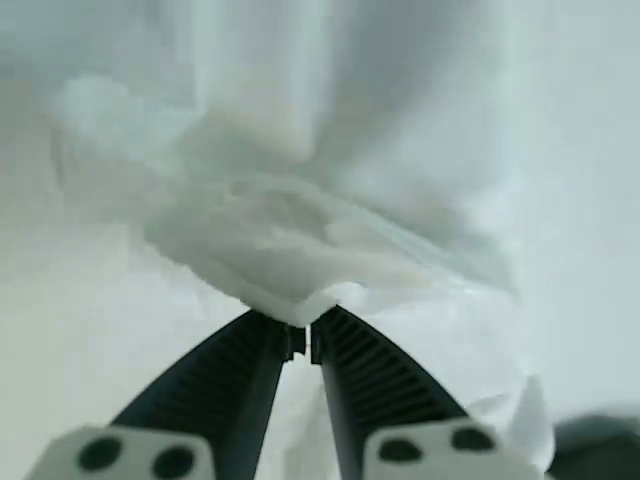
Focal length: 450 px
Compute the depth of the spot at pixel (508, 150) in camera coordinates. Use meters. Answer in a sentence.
The camera sees the spot at pixel (508, 150) at a depth of 0.145 m.
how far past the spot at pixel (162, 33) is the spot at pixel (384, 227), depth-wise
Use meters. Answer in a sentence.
The depth gap between the spot at pixel (162, 33) and the farther spot at pixel (384, 227) is 0.027 m.
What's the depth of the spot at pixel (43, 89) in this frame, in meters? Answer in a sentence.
Seen from the camera, the spot at pixel (43, 89) lies at a depth of 0.115 m.
